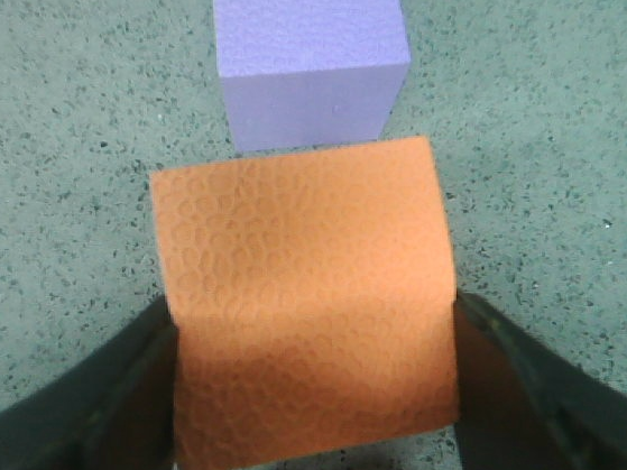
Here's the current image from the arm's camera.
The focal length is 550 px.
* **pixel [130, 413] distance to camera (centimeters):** 8
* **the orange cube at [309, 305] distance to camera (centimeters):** 11
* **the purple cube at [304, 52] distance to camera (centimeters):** 17
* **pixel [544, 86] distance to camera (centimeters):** 25
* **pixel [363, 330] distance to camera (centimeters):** 11
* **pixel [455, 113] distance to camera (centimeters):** 24
